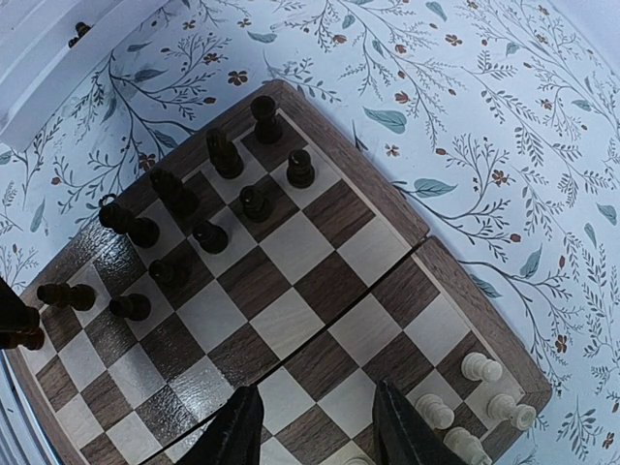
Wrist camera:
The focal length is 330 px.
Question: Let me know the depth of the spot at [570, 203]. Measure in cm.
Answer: 21.8 cm

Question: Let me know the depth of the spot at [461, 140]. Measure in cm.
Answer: 22.8 cm

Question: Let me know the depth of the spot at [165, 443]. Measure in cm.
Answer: 15.1 cm

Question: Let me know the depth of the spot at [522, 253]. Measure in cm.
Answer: 20.7 cm

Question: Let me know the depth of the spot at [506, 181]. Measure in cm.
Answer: 22.1 cm

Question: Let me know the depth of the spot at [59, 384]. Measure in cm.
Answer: 15.6 cm

